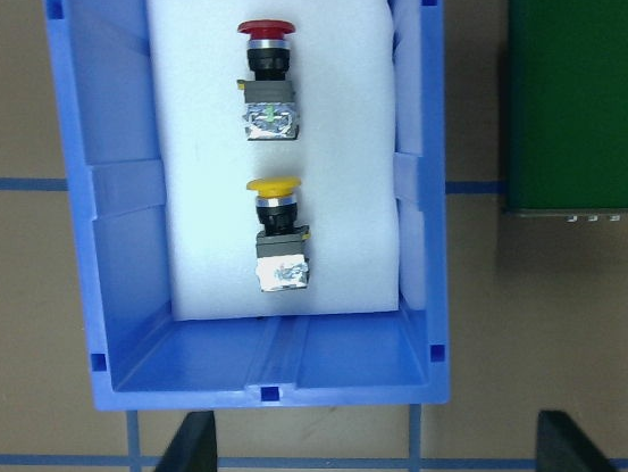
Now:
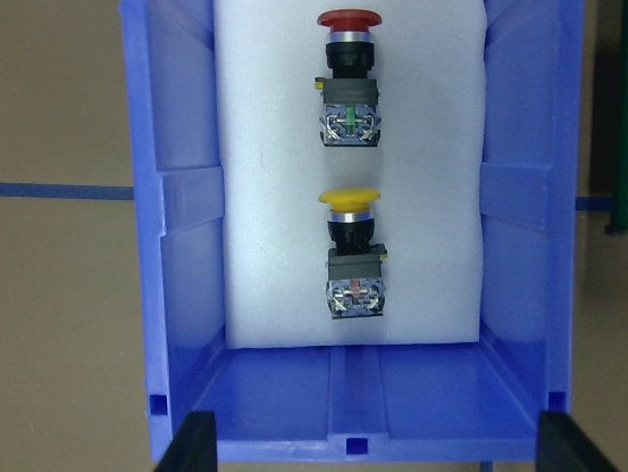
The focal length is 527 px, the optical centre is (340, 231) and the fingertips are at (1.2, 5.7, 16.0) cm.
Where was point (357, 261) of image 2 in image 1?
[282, 241]
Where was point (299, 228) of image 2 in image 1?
[235, 212]
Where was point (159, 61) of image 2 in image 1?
[86, 72]
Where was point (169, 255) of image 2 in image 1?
[103, 237]
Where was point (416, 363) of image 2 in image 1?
[339, 329]
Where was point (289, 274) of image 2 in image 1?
[226, 254]
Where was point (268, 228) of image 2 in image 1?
[207, 213]
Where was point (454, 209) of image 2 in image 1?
[372, 194]
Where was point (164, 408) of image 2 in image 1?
[103, 365]
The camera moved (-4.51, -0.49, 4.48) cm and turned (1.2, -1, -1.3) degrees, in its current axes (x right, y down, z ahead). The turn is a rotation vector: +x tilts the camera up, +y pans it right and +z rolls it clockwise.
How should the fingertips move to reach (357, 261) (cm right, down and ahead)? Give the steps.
Same point in image 1: (282, 241)
Lens distortion: small
Without the rotation = (282, 241) rotated by (-1.2, 1, 1.3) degrees = (291, 251)
Disparity in x = 291 - 357 = -66 px
Pixels from centre = 291 - 340 = -49 px
Depth = (focal length * move right - pixels from centre * move ahead) / disparity = (527 * (-4.51) - (-49) * 4.48) / (-66) = (-2376.77 - (-219.52)) / (-66) = -2157.25 / (-66) = 32.7 cm
Right of the camera = (x - centre x) * depth / focal length = (357 - 340) * 32.7 / 527 = 1.1 cm
Down from the camera = (y - centre y) * depth / focal length = (261 - 231) * 32.7 / 527 = 1.9 cm
Offset = (right, down, depth) - fingertips = (1.1, 1.9, 32.7) - (1.2, 5.7, 16.0) = (-0.1, -3.8, 16.7) cm
If I closed now, would that point be between the fingertips? no
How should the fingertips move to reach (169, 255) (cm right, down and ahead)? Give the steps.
Same point in image 1: (103, 237)
Lens distortion: small
Without the rotation = (103, 237) rotated by (-1.2, 1, 1.3) degrees = (114, 243)
Disparity in x = 114 - 169 = -55 px
Pixels from centre = 114 - 340 = -226 px
Depth = (focal length * move right - pixels from centre * move ahead) / disparity = (527 * (-4.51) - (-226) * 4.48) / (-55) = (-2376.77 - (-1012.48)) / (-55) = -1364.29 / (-55) = 24.8 cm
Right of the camera = (x - centre x) * depth / focal length = (169 - 340) * 24.8 / 527 = -8.0 cm
Down from the camera = (y - centre y) * depth / focal length = (255 - 231) * 24.8 / 527 = 1.1 cm
Offset = (right, down, depth) - fingertips = (-8.0, 1.1, 24.8) - (1.2, 5.7, 16.0) = (-9.2, -4.6, 8.8) cm
If I closed now, would that point be between the fingertips? no
